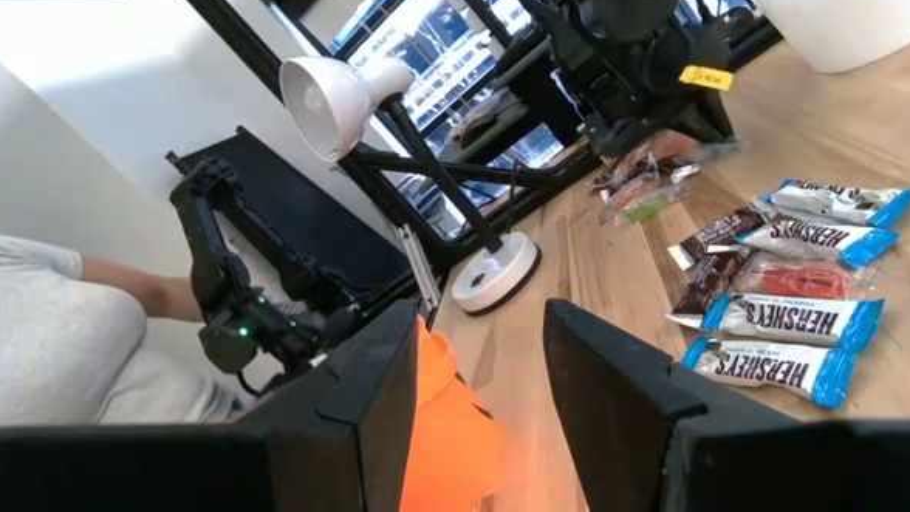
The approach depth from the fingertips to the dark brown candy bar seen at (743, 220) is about 0.272 m.
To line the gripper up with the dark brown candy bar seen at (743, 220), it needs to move 0.225 m to the right.
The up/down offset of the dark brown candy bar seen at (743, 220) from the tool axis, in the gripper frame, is 0.070 m down.
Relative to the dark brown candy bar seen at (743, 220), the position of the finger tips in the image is lower.
